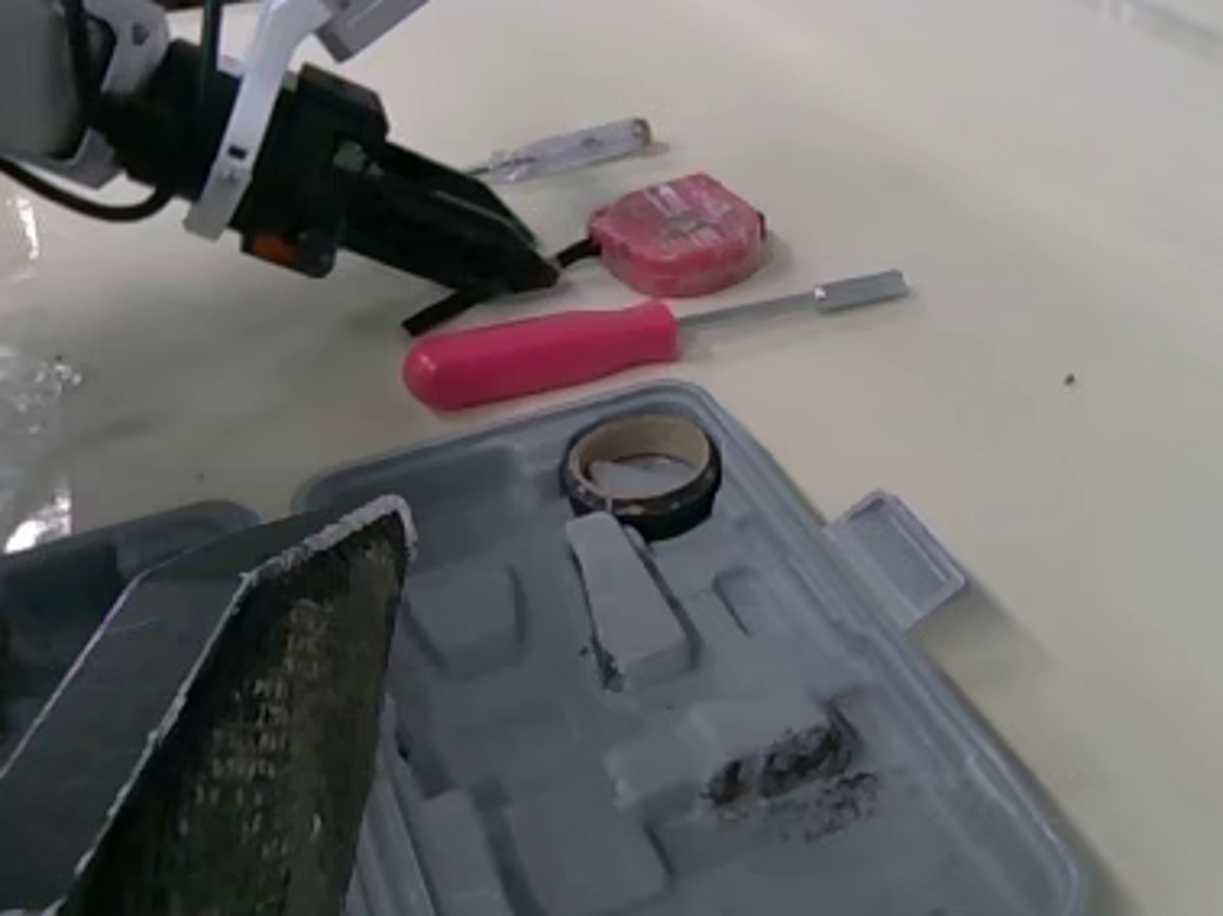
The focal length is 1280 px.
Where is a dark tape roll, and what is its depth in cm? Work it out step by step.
Location: (626, 441)
Edges: (564, 477), (719, 477)
Span in pixels = 719 − 564 = 155 px
True span ≈ 4.2 cm
Distance = focal length × true span / span in pixels = 1280 × 4.2 / 155 = 34.7 cm
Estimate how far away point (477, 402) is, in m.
0.393
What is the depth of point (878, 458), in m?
0.369
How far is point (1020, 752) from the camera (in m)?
0.279
